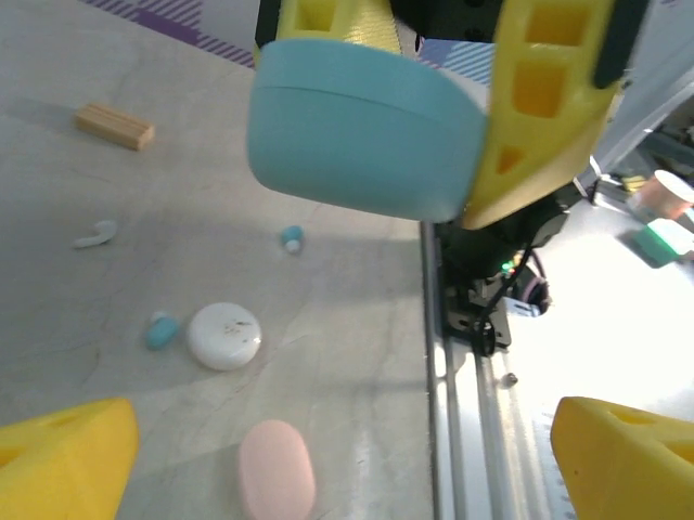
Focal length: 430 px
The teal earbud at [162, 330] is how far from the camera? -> About 28.1 centimeters
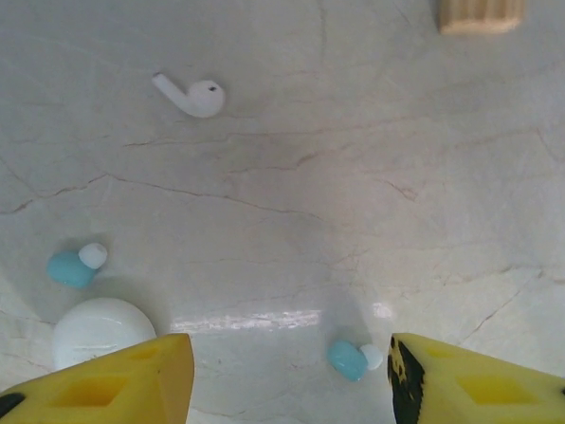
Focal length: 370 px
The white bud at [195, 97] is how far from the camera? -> About 16.5 centimeters
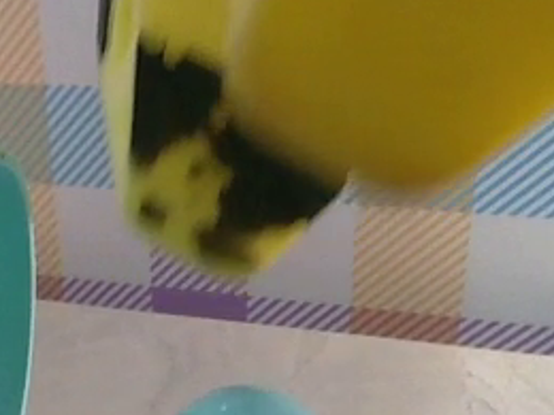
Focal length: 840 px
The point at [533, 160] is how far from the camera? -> About 64.3 centimeters
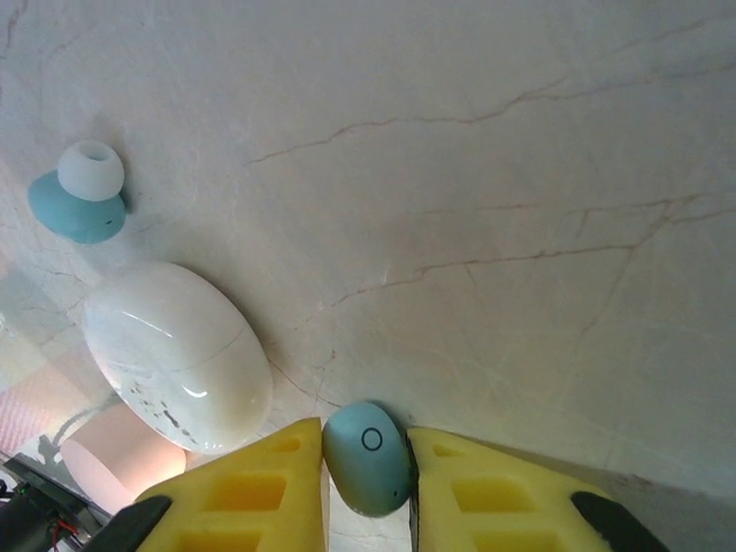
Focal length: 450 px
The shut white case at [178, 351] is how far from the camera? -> About 8.8 centimeters
